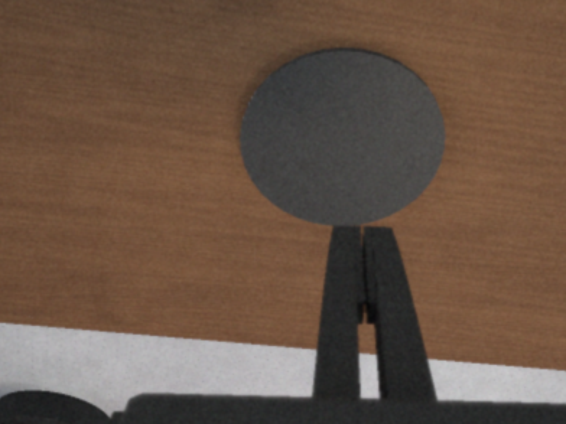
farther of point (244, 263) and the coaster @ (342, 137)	point (244, 263)
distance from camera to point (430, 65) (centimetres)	17.5
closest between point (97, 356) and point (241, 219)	point (241, 219)
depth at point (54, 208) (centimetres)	24.2
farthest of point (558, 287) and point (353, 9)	point (558, 287)
